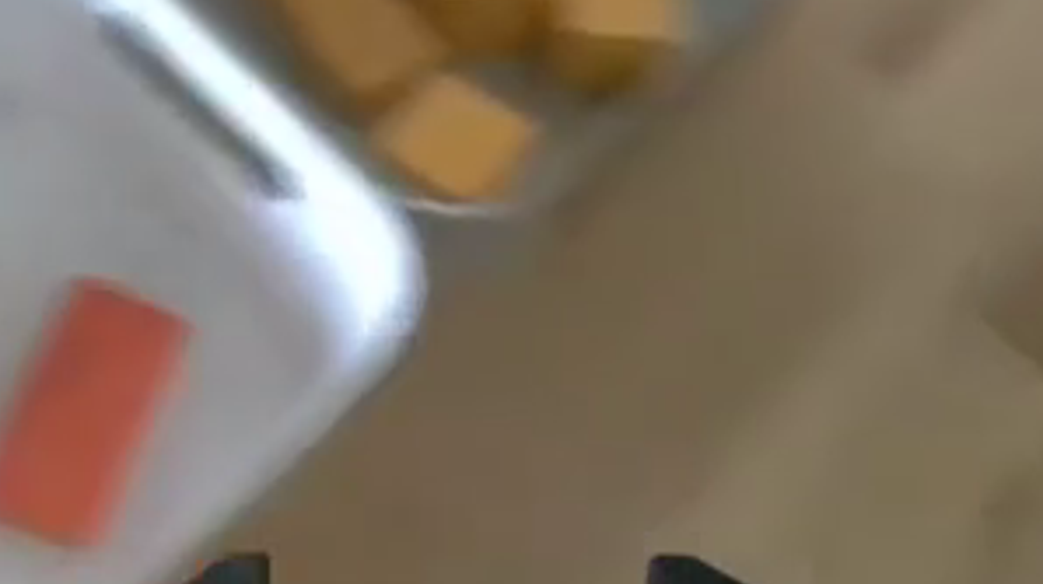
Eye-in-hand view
Q1. depth from camera for the small pale block at (x=453, y=138)
Give it in inches. No need to be exact. Answer in a sentence.
A1. The small pale block at (x=453, y=138) has a depth from the camera of 11 in.

Q2. Tell me if the small pale block at (x=453, y=138) is wider than 0.6 in.
A2. yes

